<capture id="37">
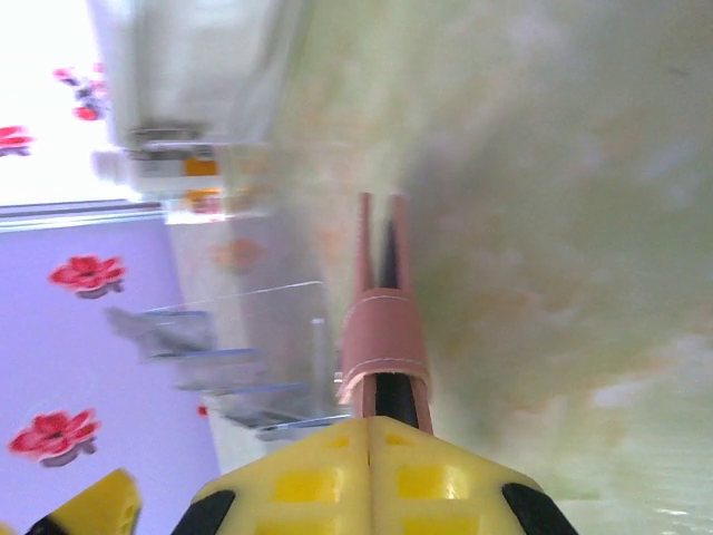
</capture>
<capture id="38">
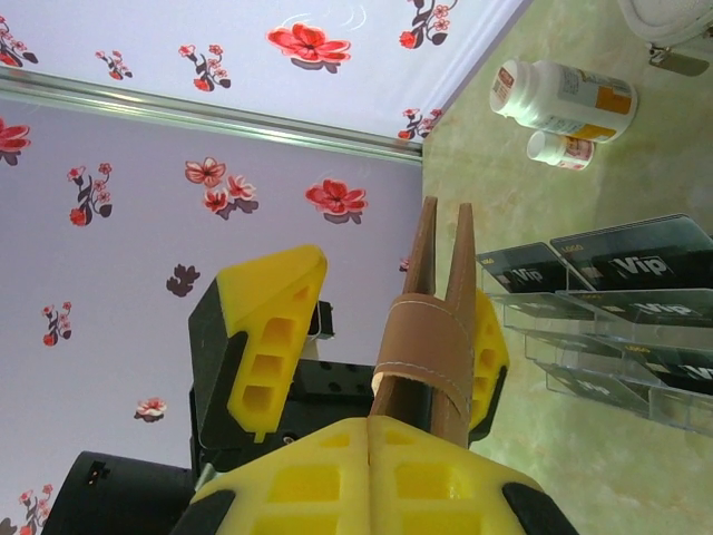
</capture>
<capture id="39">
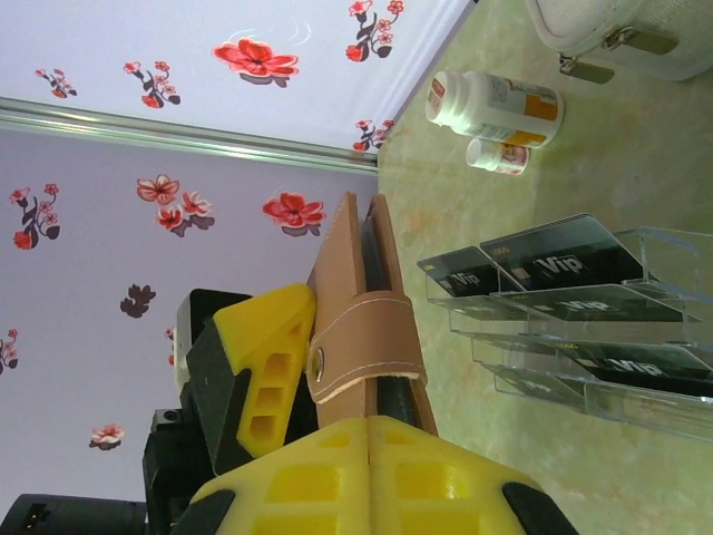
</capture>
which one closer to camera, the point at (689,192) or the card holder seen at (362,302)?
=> the card holder seen at (362,302)
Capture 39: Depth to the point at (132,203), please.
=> approximately 29.3 inches
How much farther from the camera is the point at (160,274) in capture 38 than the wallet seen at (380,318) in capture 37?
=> 24.0 inches
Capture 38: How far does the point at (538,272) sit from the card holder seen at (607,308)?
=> approximately 2.0 inches
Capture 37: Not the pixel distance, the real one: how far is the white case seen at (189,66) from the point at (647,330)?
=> approximately 8.9 inches
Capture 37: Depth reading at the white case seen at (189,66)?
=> approximately 8.6 inches
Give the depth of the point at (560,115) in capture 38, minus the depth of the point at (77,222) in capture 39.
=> -14.7 inches
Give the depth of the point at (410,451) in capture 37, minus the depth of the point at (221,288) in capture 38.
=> -2.9 inches
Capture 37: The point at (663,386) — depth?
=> approximately 4.0 inches
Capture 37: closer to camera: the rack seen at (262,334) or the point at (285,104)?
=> the point at (285,104)
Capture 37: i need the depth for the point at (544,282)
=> approximately 5.0 inches
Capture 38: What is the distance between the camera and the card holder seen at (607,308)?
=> approximately 10.2 inches
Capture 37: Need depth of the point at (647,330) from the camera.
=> approximately 4.1 inches
